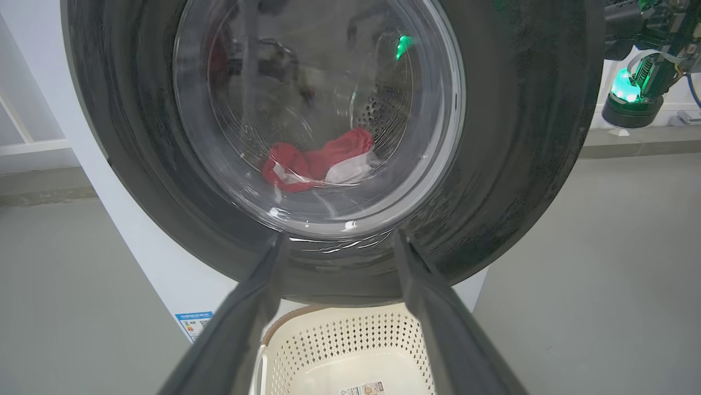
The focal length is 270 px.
Is point (243, 140) further back in the scene than point (58, 181)? True or false? false
Is point (496, 287) further back in the scene than point (223, 74)? True or false? true
Is point (189, 147) further back in the scene than point (256, 111)? True or false? false
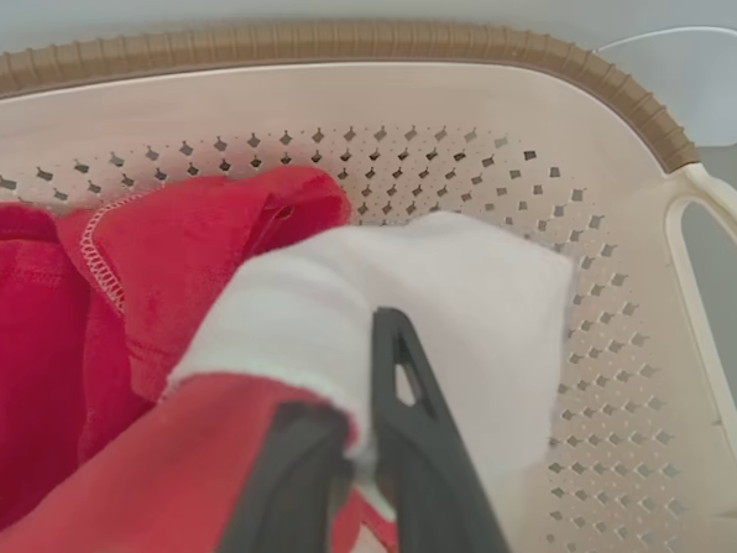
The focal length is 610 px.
Is point (414, 181) further back in the scene than point (693, 490)? True or false? true
Is point (521, 219) further back in the scene than point (63, 354)? True or false? true
Is point (657, 421) further back in the scene than point (578, 381)? True or false? false
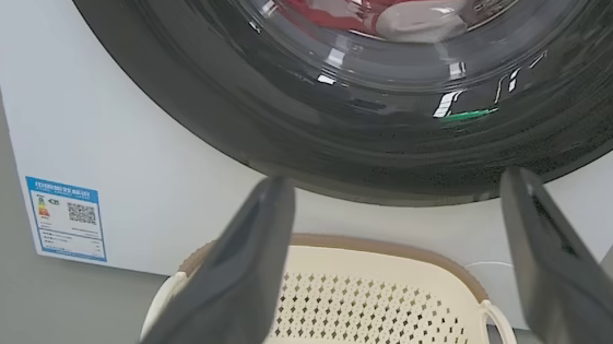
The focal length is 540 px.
Is point (171, 251) further back in the scene than point (407, 13)? True or false? true
Is point (402, 307) further back in the scene than point (306, 116)? True or false? true
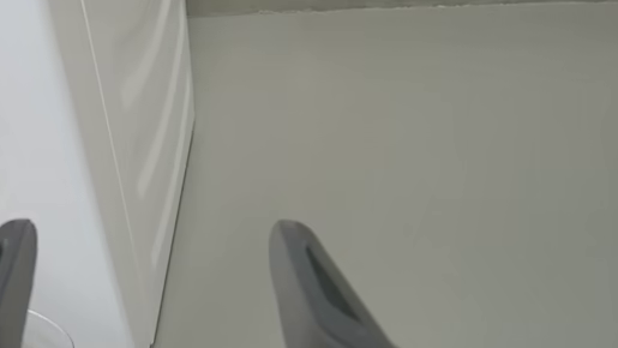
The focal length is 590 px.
Is point (472, 63) further back in the scene than point (64, 191)? True or false? true
Is point (533, 306) further back in the scene than point (545, 91)? True or false? false
